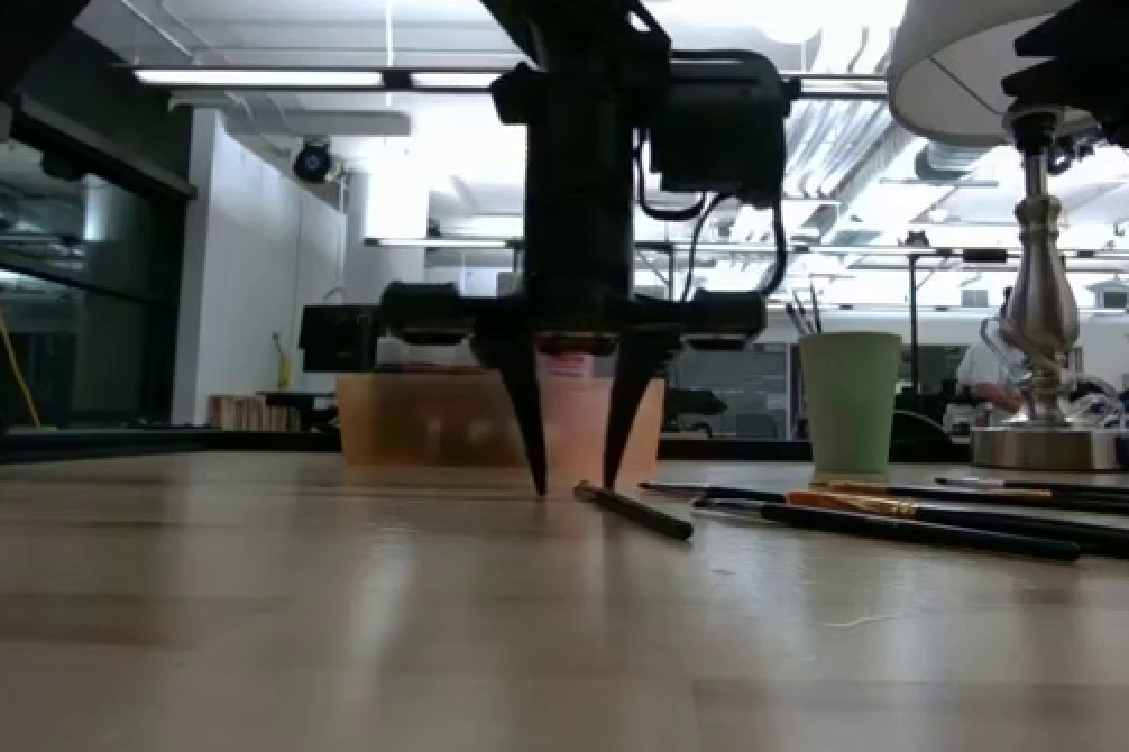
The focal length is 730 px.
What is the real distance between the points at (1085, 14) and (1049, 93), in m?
0.053
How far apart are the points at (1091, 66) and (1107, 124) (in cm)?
6.8
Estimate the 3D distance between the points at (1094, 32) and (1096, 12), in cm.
1.5
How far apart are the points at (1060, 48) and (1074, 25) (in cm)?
1.4
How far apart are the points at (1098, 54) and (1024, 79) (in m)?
0.049
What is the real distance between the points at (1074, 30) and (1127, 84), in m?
0.074
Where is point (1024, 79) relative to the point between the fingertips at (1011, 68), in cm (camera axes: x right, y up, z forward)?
1.6, -0.2, 1.3
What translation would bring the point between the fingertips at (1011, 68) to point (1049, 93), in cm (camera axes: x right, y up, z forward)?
2.8, -1.3, 0.7
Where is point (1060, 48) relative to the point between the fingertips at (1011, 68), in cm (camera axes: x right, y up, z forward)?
1.3, 0.0, -3.1
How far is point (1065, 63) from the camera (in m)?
0.478
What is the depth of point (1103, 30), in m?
0.421
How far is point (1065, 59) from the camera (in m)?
0.479
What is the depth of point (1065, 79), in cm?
47.4
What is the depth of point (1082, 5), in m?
0.431
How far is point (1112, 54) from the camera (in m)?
0.475
